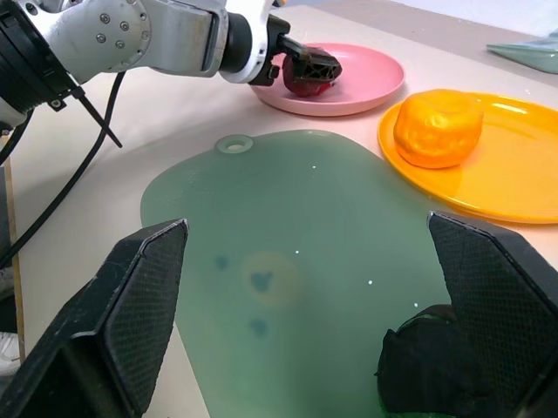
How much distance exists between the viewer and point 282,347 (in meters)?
0.186

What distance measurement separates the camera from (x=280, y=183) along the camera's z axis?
0.954 feet

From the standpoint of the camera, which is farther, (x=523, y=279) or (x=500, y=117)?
(x=500, y=117)

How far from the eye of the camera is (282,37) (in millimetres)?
325

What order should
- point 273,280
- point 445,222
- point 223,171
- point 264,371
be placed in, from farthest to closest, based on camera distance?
point 223,171
point 273,280
point 264,371
point 445,222

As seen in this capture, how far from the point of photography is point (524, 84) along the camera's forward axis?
421 mm

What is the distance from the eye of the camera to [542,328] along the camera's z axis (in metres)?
0.059

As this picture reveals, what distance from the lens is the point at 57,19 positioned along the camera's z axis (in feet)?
0.663

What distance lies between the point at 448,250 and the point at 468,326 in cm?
2.0

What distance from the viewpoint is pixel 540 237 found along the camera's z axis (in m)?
0.236

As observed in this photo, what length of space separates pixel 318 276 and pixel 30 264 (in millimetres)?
203

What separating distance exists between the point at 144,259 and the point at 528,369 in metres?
0.075

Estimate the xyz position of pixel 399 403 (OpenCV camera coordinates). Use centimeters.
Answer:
(4.9, 7.7, 13.4)

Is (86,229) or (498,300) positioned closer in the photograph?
(498,300)

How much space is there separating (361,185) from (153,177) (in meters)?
0.182

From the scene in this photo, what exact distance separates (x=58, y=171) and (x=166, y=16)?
7.15 inches

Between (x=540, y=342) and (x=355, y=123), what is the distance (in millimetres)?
332

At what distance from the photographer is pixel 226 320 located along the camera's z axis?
200 mm

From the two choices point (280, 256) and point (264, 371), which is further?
point (280, 256)

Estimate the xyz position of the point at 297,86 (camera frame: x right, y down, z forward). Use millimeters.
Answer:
(25, -134, 379)

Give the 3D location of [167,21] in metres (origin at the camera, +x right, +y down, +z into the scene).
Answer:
(-0.074, -0.130, 0.236)

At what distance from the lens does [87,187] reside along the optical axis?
0.301 m

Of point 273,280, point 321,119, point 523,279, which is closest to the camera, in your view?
point 523,279
